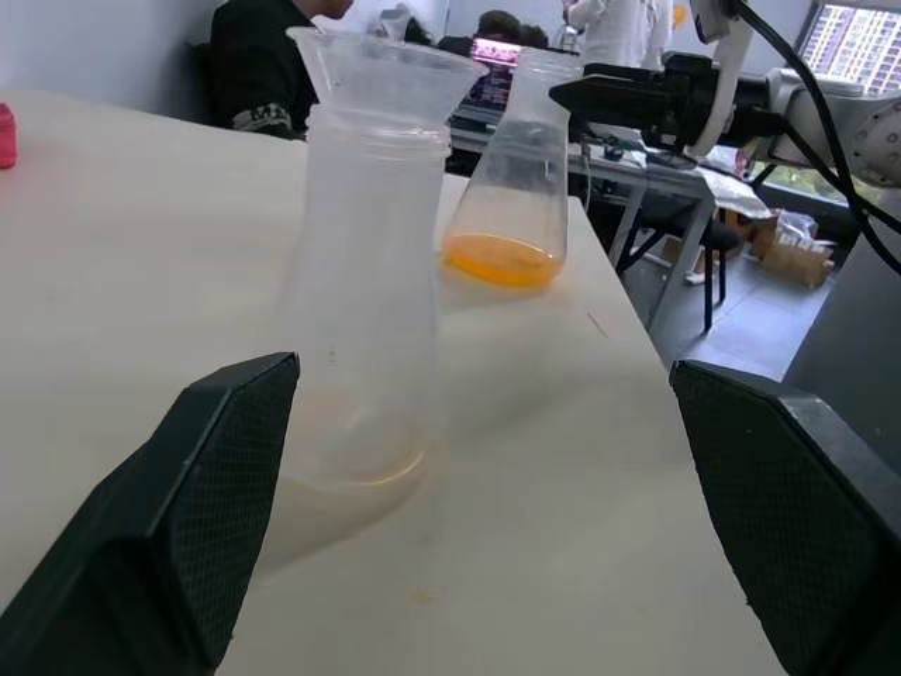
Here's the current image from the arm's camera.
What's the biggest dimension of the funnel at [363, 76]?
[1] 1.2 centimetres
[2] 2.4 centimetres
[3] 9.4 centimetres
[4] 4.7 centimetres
[4] 4.7 centimetres
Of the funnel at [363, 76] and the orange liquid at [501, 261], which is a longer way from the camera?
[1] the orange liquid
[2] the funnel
[1] the orange liquid
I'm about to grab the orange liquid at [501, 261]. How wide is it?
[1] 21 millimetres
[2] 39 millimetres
[2] 39 millimetres
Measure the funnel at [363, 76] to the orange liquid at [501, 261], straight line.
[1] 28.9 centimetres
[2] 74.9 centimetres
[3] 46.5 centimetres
[1] 28.9 centimetres
